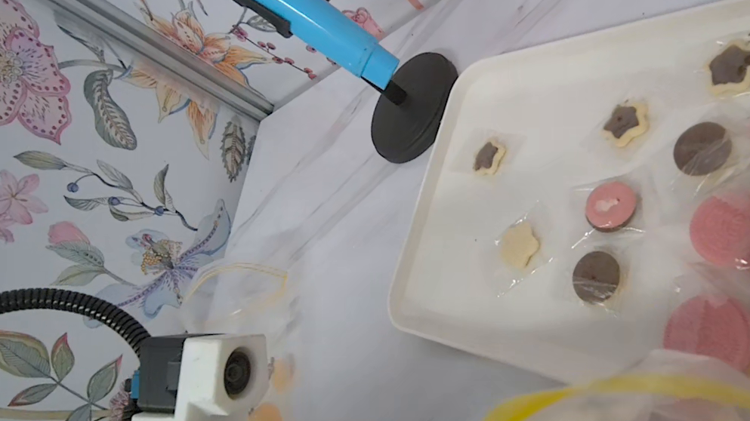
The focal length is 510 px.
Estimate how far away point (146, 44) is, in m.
0.713
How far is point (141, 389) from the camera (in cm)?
21.2
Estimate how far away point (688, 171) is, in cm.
29.1
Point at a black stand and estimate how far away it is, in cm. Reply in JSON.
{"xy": [414, 98], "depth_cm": 50.2}
